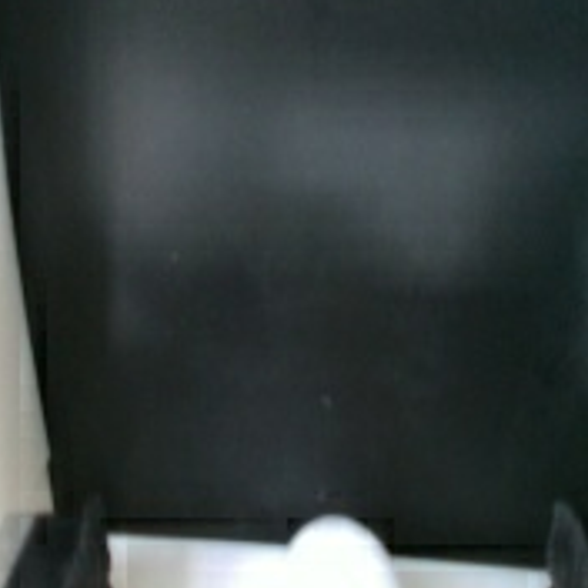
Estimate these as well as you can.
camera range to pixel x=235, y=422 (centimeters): 10.0
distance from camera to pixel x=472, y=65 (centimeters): 8.0
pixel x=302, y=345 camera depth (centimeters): 9.5
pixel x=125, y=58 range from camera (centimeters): 8.3
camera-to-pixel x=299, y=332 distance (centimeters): 9.4
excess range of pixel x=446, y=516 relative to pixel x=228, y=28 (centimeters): 2.2
